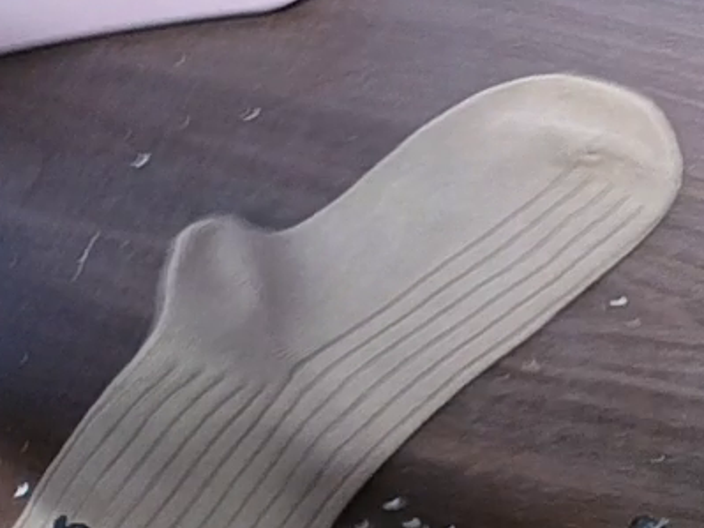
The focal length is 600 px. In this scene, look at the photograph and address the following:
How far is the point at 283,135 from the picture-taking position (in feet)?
0.724

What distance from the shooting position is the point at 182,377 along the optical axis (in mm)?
180

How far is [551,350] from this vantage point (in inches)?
6.57

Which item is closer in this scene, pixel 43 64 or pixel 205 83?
pixel 205 83

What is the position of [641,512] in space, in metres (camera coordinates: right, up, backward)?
(0.078, -0.068, -0.140)

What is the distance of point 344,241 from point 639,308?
0.096 meters

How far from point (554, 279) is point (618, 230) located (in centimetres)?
2.9

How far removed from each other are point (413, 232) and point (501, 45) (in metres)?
0.096

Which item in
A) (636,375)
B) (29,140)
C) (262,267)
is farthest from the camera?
(29,140)

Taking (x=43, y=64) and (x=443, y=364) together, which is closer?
(x=443, y=364)

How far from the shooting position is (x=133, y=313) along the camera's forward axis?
194 millimetres

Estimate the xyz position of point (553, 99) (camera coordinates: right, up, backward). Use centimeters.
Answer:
(7.3, 5.9, -20.3)

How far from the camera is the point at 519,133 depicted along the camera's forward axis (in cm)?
20.4

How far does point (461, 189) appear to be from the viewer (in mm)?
198

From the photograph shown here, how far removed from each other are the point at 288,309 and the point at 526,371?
0.245 ft

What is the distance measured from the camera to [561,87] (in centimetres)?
20.1

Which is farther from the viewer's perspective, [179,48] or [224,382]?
[179,48]

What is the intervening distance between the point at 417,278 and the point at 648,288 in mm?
73

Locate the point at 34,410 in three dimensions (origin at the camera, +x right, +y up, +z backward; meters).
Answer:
(-0.109, -0.051, -0.182)

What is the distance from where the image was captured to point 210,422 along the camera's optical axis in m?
0.172

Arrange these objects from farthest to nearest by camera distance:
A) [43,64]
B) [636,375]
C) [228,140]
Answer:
1. [43,64]
2. [228,140]
3. [636,375]

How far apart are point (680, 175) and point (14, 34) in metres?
0.307

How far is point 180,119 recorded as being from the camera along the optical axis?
9.22 inches
